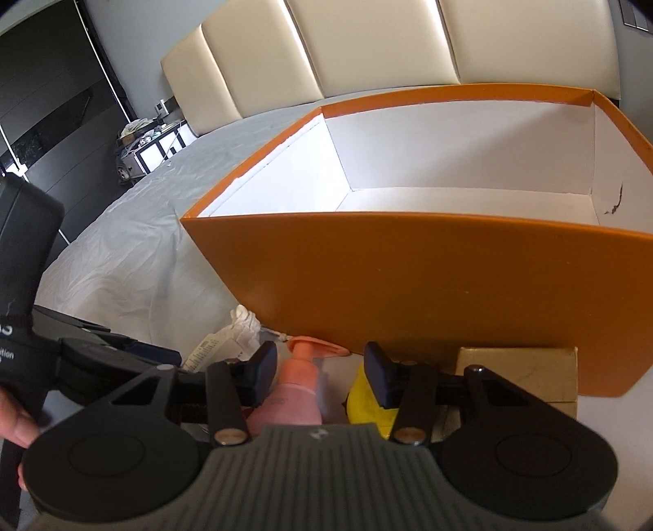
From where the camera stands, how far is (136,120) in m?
1.70

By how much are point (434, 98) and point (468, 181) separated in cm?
9.7

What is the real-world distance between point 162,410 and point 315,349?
156mm

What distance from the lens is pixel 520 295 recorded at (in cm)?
10.0

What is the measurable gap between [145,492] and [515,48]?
89.4 cm

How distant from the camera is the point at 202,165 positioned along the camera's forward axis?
0.84m

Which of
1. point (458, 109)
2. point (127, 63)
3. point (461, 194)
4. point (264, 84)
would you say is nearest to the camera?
point (458, 109)

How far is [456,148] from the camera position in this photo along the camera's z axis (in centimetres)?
27.0

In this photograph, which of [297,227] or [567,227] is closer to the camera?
[567,227]

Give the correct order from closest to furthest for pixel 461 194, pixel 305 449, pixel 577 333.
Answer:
pixel 305 449 → pixel 577 333 → pixel 461 194

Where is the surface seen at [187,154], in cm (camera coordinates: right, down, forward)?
(-57.6, -51.8, 117.0)

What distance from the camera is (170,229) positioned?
52.8 centimetres

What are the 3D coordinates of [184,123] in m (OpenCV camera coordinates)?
(-0.784, -0.868, 1.501)

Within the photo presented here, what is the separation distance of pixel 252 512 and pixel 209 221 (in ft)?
0.52

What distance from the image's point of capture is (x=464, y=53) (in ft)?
1.89

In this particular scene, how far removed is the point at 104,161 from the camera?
177.8 centimetres

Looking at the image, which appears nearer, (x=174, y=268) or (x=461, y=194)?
(x=461, y=194)

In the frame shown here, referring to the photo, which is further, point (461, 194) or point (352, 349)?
point (461, 194)

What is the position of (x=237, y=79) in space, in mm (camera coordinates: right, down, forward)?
(-345, -814, 1061)

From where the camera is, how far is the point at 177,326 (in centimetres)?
30.4

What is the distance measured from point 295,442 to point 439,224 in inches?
3.14

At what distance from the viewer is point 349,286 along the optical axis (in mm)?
151

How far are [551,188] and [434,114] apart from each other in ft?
0.47
